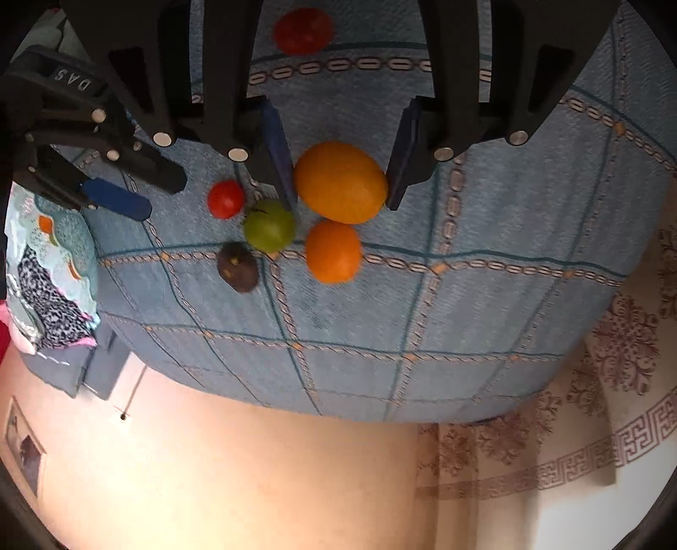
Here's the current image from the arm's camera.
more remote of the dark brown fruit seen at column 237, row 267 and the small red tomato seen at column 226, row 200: The dark brown fruit.
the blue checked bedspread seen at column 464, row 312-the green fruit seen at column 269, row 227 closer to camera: The green fruit.
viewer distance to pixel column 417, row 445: 88.4 centimeters.
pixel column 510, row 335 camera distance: 21.8 centimeters.
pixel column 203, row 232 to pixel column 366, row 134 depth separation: 6.5 centimeters.
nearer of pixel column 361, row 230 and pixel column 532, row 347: Pixel column 361, row 230.
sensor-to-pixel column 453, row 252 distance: 16.8 centimeters.
